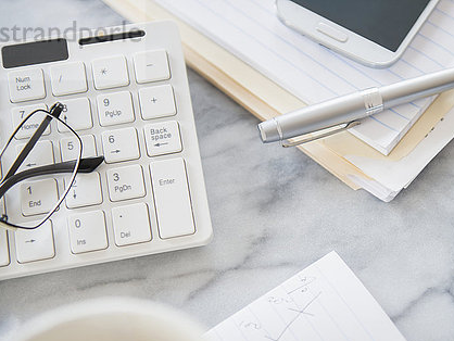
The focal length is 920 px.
<question>Can you estimate how wide the keyboard key seen at (172, 198) actually is? Report lengths in cm. Just the number.</question>
<answer>1.6</answer>
<question>How wide does the hand have to open to take the pen clip? Report lengths in cm. Just the number.</question>
<answer>0.4</answer>
<question>Depth to the pen clip, please. Report lengths in cm. Just the number.</question>
<answer>44.3</answer>
<question>wondering how long the keyboard key seen at (172, 198) is
Report lengths in cm. Just the number.</question>
<answer>3.5</answer>
<question>real length of the pen clip? Report lengths in cm. Just the number.</question>
<answer>3.9</answer>
<question>Distance of the pen clip seen at (319, 135) relative to the eyeglasses temple arm seen at (34, 139)? Report lengths in cm. Just the number.</question>
<answer>13.4</answer>
